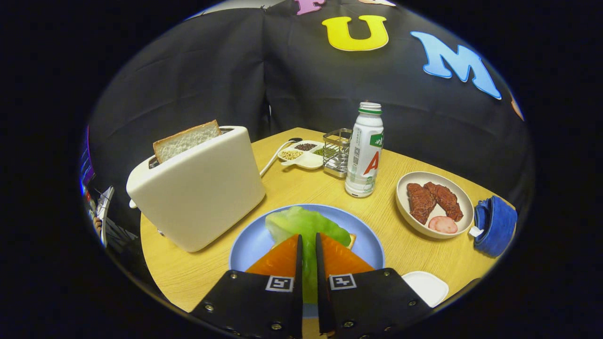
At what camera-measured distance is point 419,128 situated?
403 millimetres

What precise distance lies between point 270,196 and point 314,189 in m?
0.096

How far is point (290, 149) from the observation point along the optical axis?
0.463 meters

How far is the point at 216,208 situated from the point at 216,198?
0.020 m

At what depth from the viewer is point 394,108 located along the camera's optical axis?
0.430m

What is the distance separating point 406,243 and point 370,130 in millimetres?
221

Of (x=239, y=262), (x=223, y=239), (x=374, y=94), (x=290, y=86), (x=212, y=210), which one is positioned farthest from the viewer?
(x=290, y=86)

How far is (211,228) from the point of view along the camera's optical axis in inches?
7.31

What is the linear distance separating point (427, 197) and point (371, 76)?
50.4 cm

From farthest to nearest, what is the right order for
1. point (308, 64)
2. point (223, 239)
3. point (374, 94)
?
point (308, 64) → point (374, 94) → point (223, 239)

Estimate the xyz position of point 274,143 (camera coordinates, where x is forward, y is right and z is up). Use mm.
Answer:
(574, -121, 124)

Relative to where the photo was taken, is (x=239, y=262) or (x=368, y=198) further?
(x=368, y=198)

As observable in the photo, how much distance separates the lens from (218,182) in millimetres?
187

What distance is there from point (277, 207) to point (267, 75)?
0.860 metres

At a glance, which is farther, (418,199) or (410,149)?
(410,149)

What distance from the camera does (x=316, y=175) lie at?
0.373 metres

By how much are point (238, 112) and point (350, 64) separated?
24.86 inches

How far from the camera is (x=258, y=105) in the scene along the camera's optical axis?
78.2 cm

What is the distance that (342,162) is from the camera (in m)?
0.340

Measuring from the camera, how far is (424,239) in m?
0.172

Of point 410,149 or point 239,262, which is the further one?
point 410,149

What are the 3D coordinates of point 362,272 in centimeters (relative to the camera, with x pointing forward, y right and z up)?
(6.4, 3.3, -6.8)

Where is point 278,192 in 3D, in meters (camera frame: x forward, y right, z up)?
(0.315, -0.059, -0.051)
